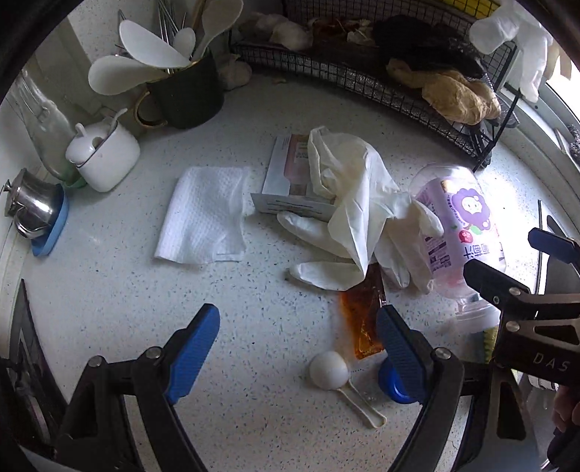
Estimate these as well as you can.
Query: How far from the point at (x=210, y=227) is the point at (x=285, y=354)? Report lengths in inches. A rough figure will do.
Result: 5 inches
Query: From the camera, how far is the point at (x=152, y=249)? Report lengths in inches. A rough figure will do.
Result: 7 inches
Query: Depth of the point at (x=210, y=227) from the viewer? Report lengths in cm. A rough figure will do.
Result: 18 centimeters
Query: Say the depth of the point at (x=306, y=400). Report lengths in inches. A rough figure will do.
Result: 5 inches
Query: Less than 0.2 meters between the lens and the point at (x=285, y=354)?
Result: Yes
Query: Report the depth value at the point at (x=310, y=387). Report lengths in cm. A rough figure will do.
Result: 14 centimeters
